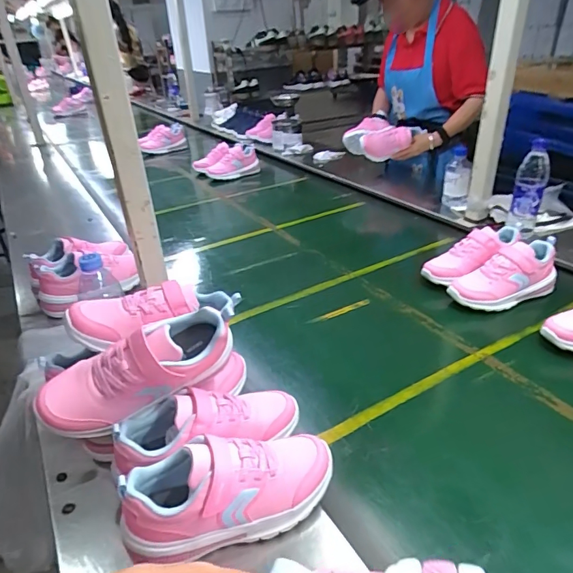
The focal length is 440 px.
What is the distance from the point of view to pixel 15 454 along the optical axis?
0.72 metres

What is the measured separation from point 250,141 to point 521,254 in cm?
170.1

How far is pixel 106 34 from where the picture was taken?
58.3cm

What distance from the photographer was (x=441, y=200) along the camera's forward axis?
1.38 meters

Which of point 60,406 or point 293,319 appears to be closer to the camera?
point 60,406

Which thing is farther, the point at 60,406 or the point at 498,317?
the point at 498,317

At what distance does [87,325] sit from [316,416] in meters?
0.35

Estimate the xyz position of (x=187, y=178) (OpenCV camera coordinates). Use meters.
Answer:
(-0.426, -0.465, 1.905)

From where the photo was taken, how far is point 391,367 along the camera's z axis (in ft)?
2.44

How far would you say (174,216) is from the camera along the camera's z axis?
4.861ft

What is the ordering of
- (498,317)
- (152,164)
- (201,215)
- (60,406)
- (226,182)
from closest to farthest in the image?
(60,406) → (498,317) → (201,215) → (226,182) → (152,164)

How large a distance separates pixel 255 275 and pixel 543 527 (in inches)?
29.61

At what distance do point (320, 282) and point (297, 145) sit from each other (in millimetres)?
1250

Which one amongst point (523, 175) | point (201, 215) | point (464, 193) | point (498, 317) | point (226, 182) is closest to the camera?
point (498, 317)

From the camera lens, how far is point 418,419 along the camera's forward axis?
2.143 ft

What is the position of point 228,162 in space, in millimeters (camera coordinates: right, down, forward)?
(-239, -511, 1829)

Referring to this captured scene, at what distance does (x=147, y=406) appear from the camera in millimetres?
536

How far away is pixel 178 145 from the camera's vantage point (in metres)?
2.29

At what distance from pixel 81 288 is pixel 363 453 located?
598 millimetres

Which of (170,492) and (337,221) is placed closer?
(170,492)

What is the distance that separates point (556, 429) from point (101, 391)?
1.988 feet

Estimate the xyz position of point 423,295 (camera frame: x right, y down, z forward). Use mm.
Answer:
(308, 20, 992)

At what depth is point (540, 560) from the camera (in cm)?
47.5
